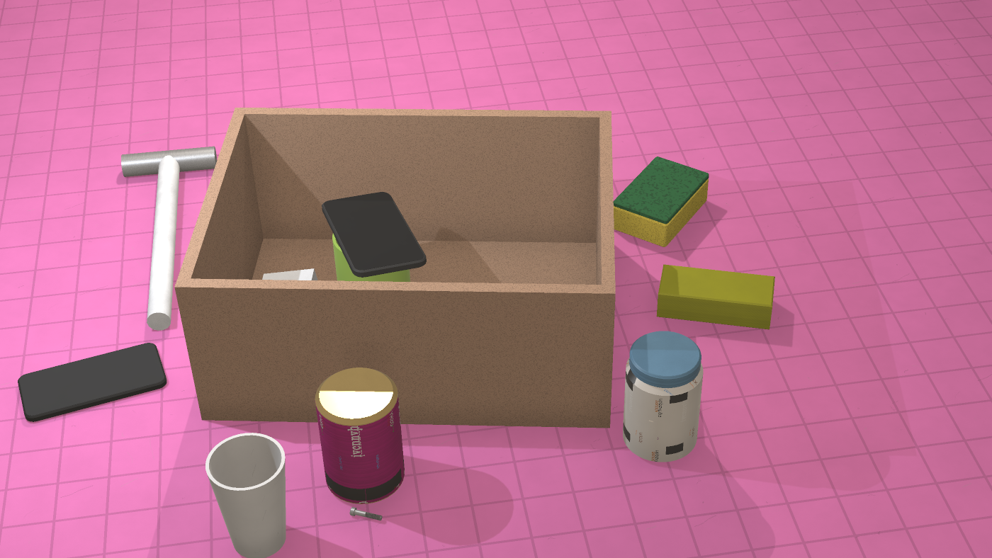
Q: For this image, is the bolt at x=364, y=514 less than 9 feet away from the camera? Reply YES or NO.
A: YES
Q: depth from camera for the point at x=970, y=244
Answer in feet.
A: 5.4
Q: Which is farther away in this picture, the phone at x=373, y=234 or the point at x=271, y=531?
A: phone at x=373, y=234
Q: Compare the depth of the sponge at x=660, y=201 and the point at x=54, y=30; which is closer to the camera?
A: sponge at x=660, y=201
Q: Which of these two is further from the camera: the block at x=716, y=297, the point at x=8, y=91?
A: point at x=8, y=91
